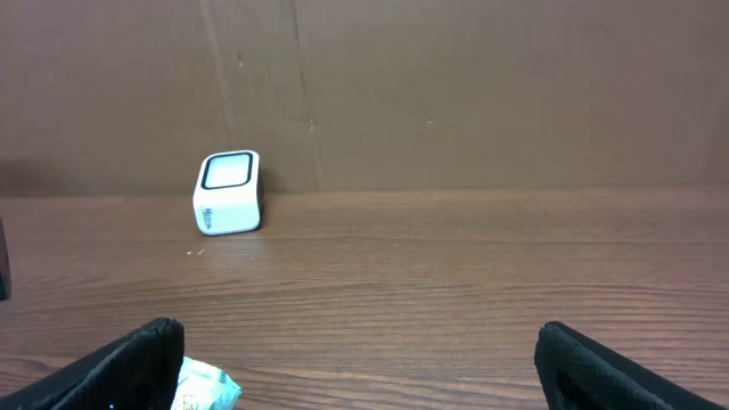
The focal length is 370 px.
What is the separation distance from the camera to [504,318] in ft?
1.135

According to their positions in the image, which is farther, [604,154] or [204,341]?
[604,154]

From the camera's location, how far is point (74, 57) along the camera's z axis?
61.3cm

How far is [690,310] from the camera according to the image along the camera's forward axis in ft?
1.107

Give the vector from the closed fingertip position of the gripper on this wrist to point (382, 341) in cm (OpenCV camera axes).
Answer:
(1.9, 8.9, 23.8)

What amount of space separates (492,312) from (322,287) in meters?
0.178

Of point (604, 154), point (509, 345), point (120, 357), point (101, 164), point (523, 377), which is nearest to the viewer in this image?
point (120, 357)

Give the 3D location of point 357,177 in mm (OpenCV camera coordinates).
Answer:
(-7, -45, 635)

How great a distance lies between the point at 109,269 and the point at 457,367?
0.442m

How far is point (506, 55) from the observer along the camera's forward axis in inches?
20.57

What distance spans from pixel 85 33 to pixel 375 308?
0.636 meters

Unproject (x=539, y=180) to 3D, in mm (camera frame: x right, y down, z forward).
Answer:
(287, -37, 593)

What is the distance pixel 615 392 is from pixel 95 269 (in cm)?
57.1

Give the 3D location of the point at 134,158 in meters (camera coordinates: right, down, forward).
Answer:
(-0.422, -0.083, 0.684)

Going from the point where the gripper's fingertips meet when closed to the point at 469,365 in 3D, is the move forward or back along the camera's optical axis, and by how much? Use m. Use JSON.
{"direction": "forward", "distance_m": 0.208}

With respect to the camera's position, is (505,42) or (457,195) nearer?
(505,42)

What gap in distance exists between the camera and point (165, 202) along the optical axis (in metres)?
0.666

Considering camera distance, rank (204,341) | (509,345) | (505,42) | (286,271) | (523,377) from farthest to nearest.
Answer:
1. (505,42)
2. (286,271)
3. (204,341)
4. (509,345)
5. (523,377)

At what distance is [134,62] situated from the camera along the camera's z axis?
23.67 inches

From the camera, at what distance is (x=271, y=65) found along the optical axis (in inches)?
22.53

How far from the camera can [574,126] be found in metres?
0.551

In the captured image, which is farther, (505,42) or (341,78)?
(341,78)

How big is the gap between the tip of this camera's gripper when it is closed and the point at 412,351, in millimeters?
247

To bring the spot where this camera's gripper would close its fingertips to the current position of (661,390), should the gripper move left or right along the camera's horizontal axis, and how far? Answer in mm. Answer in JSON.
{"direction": "right", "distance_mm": 49}

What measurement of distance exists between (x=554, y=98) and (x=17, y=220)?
35.86 inches

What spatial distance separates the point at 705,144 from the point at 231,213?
2.270 ft

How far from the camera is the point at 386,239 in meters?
0.489
